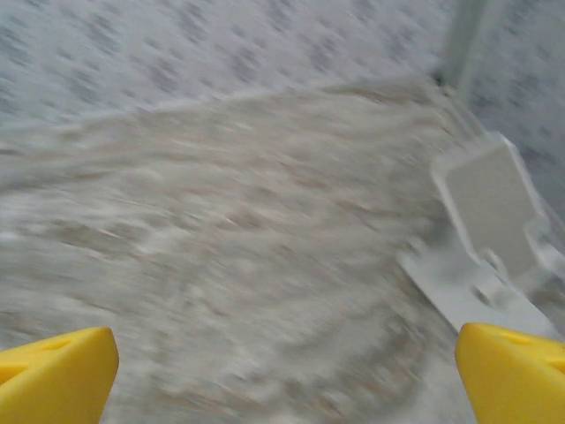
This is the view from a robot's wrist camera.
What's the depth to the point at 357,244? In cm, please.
Maybe 32.6 cm.

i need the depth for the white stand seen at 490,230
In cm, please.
About 22.5 cm from the camera.

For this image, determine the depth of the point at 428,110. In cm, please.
I'd say 45.1 cm.

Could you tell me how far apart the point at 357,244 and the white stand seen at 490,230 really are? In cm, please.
Approximately 12.2 cm.

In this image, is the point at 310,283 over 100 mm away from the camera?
yes

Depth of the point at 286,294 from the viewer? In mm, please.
It's 298 mm away.

